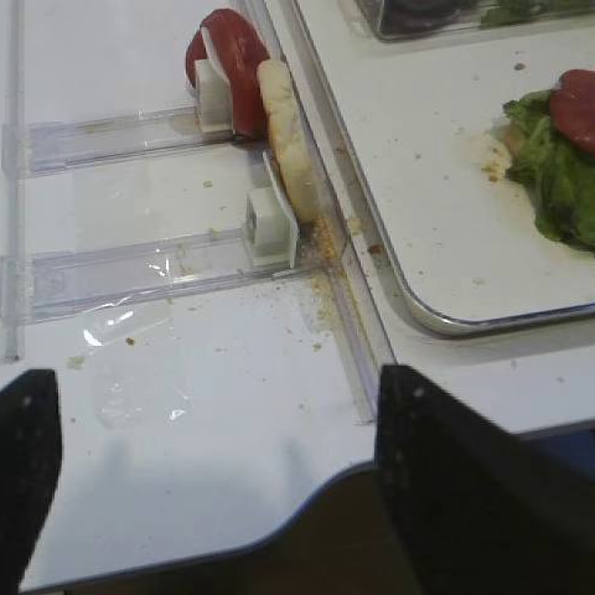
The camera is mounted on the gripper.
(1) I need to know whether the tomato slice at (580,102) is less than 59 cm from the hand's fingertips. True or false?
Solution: true
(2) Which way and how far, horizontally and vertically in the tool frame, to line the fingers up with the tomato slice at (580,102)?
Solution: right: 20.3 cm / up: 3.2 cm
